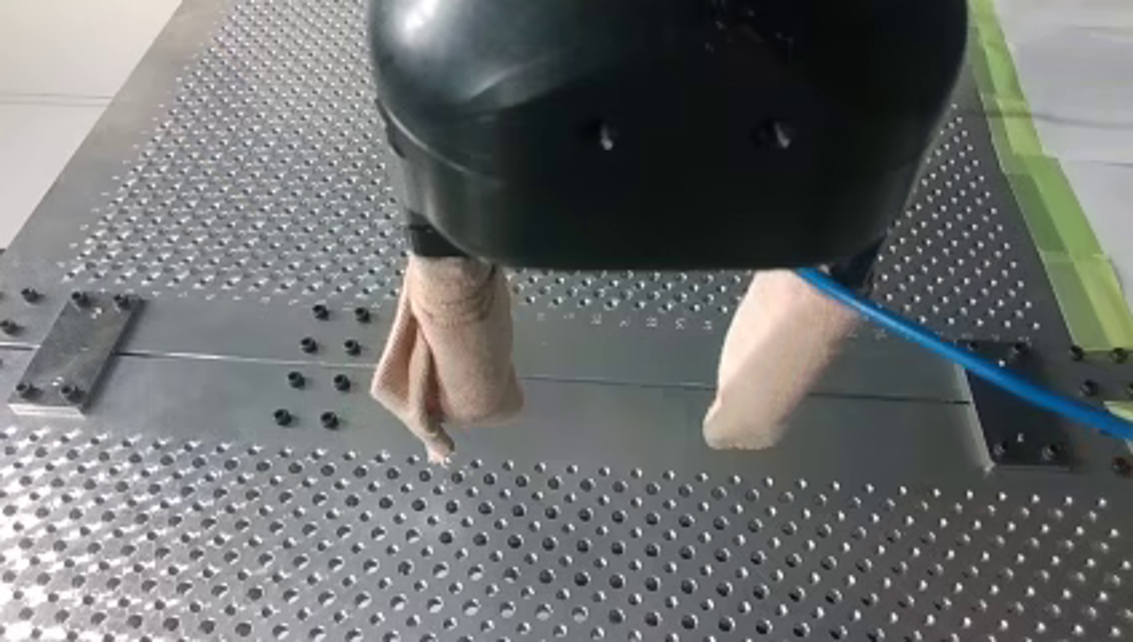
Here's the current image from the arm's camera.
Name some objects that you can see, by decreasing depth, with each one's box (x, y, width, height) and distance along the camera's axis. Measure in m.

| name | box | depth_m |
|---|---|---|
| green tape | [970, 0, 163, 350] | 0.591 |
| metal connecting plate | [8, 292, 134, 123] | 0.546 |

